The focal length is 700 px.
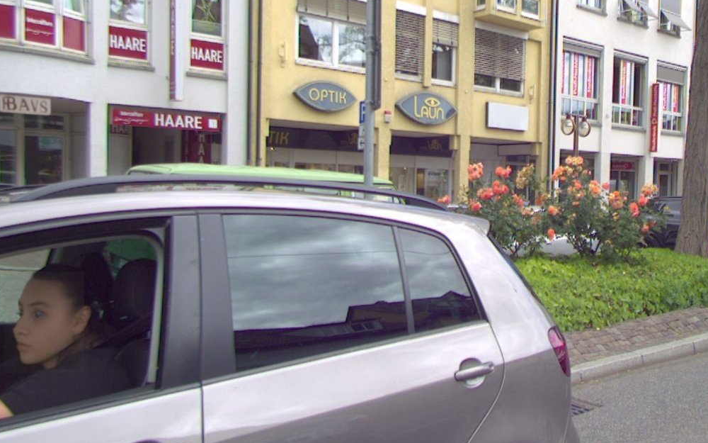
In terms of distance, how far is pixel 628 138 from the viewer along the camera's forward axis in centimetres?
2751

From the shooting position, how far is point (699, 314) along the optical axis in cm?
778

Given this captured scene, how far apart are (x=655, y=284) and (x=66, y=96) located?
1313 cm

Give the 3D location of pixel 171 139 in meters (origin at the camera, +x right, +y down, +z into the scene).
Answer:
(-5.37, -2.37, 22.06)

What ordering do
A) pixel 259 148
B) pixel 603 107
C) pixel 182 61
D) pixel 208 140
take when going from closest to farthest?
1. pixel 182 61
2. pixel 259 148
3. pixel 208 140
4. pixel 603 107

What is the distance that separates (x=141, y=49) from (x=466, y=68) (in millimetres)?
10041

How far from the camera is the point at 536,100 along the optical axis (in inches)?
960

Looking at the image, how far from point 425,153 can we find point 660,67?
11936 mm

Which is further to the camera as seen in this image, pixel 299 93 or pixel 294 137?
pixel 294 137

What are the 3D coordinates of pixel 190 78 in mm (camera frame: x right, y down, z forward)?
(-3845, -3305, 17579)

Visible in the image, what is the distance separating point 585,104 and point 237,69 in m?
14.2

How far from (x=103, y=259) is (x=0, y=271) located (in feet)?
1.26

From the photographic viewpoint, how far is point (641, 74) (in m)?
28.2

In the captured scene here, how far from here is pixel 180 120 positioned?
1756 centimetres

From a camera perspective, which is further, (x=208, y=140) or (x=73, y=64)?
(x=208, y=140)

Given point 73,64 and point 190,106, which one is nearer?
point 73,64

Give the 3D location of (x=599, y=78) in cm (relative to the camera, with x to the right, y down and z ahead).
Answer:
(961, -540, 2644)

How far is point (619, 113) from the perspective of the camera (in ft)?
89.3

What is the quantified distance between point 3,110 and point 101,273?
14.6 meters

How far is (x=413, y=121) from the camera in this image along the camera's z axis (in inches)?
841

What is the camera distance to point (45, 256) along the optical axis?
1865 millimetres

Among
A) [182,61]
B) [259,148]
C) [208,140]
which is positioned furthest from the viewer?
[208,140]

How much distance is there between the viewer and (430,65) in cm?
2146
